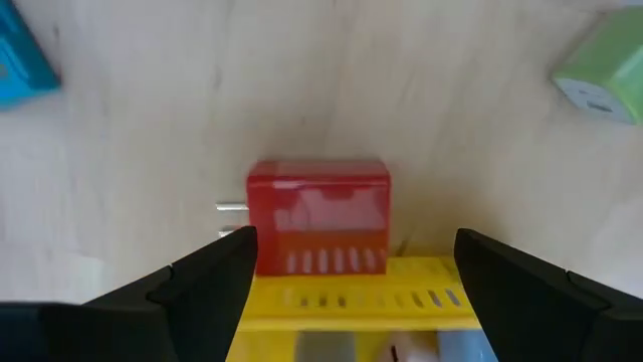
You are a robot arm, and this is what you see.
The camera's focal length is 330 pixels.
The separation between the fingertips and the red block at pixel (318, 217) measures 0.02 m.
